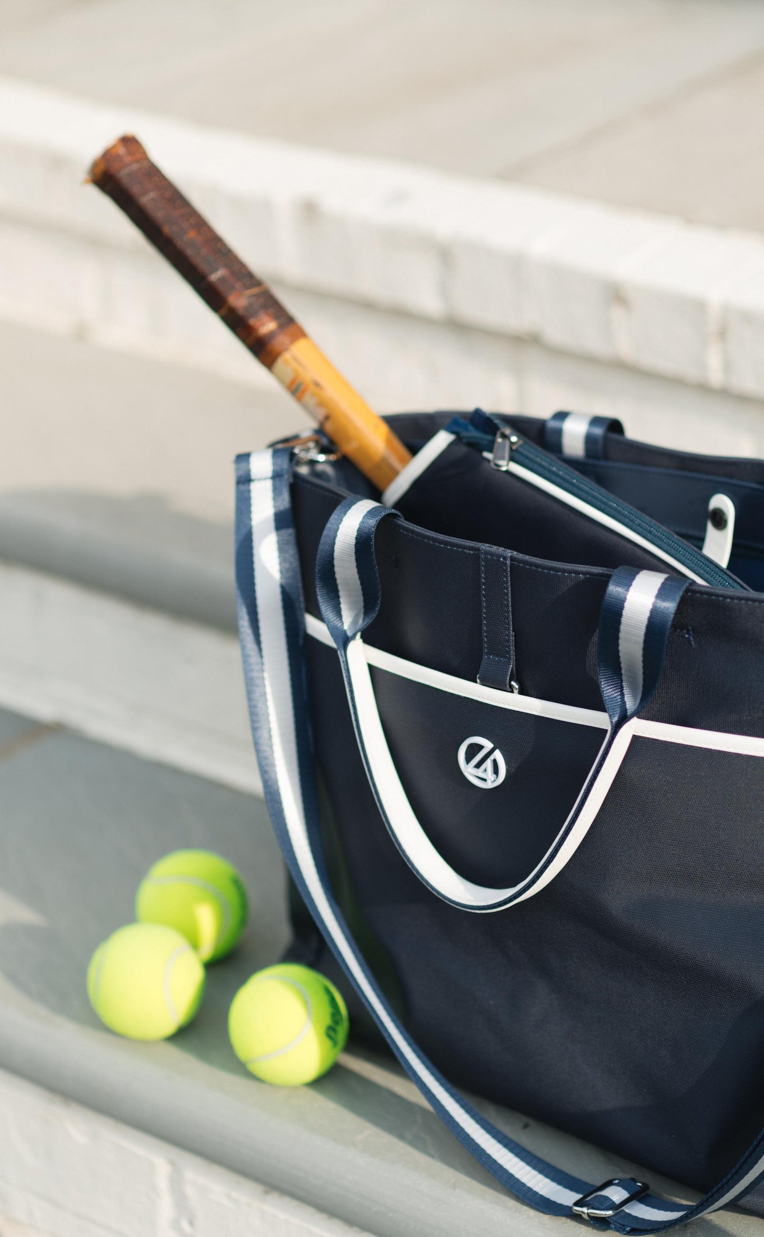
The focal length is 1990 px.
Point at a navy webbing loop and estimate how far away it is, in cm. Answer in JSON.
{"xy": [579, 434], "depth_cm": 112.1}
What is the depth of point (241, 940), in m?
1.281
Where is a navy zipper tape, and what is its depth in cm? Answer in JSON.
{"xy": [592, 496], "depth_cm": 104.4}
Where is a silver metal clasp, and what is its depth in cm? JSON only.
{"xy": [616, 1206], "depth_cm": 104.4}
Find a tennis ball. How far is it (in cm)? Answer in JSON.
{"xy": [288, 1024], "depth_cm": 113.1}
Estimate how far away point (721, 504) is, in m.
1.082
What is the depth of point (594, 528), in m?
1.040
